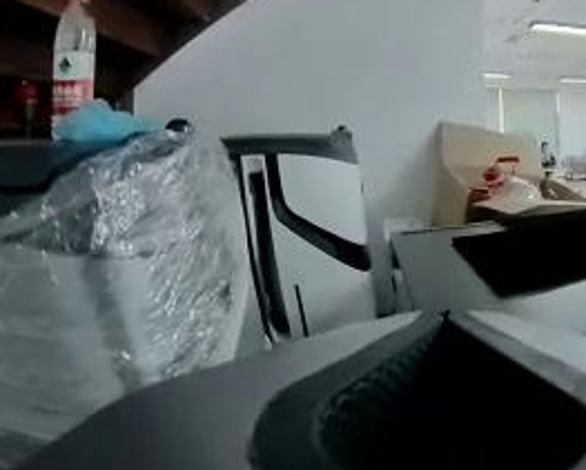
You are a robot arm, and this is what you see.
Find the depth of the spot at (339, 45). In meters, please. 1.42
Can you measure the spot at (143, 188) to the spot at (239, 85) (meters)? 1.33
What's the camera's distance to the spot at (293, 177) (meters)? 1.09
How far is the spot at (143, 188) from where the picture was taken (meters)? 0.38
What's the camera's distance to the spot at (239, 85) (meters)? 1.55
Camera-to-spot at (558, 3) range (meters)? 2.16
